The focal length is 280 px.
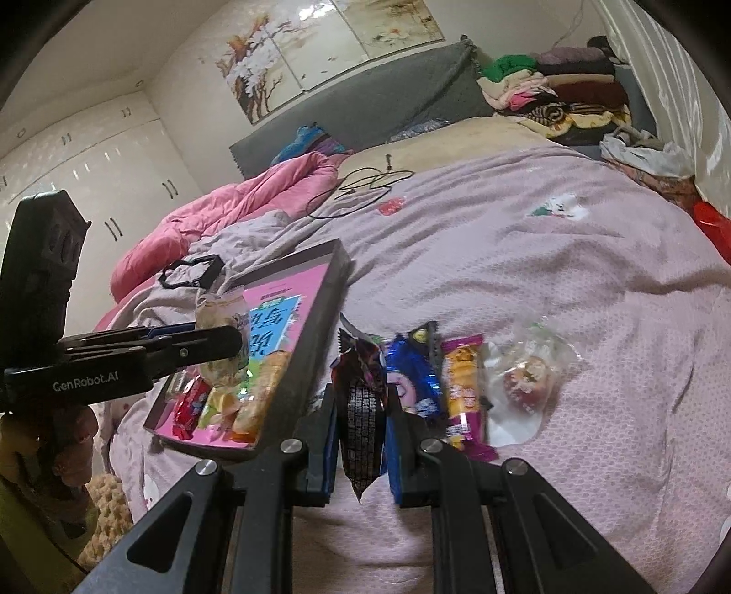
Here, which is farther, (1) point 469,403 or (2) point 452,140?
(2) point 452,140

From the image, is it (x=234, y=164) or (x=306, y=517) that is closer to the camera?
(x=306, y=517)

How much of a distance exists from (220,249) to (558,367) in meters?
0.68

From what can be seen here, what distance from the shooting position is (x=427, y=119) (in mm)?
1538

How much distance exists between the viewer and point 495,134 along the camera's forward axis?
0.75 meters

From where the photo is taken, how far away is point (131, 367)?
8.6cm

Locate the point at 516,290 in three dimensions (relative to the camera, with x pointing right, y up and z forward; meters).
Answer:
(0.122, 0.023, 0.198)

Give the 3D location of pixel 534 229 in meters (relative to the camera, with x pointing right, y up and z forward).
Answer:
(0.180, 0.094, 0.243)

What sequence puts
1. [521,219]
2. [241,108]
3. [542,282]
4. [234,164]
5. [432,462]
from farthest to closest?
[234,164], [241,108], [521,219], [542,282], [432,462]

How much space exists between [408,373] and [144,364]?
0.14 metres

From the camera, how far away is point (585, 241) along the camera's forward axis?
0.18 metres

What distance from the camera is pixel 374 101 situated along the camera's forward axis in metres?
1.55

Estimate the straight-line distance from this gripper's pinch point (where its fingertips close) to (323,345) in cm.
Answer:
15.5

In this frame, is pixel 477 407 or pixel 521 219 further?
pixel 521 219

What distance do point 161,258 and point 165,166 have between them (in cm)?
233.8

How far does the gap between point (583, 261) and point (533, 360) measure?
125 millimetres

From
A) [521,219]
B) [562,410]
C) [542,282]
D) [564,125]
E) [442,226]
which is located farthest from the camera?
[564,125]

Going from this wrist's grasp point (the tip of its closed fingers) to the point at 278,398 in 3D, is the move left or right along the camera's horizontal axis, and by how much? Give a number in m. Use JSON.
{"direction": "left", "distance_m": 0.066}

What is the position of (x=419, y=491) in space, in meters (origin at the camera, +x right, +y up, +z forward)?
(0.015, -0.045, 0.062)

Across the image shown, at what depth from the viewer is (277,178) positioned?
0.93 metres

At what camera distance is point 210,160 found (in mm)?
2237

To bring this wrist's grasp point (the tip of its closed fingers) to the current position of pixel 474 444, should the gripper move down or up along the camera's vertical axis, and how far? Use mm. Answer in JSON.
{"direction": "down", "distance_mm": 32}

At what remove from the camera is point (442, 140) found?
95.6 cm

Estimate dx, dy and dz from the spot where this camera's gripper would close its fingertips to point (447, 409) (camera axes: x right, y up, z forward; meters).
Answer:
(0.049, -0.017, 0.026)

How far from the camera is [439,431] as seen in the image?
0.15 meters

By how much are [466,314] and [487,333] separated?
24 mm

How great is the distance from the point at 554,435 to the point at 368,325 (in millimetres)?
186
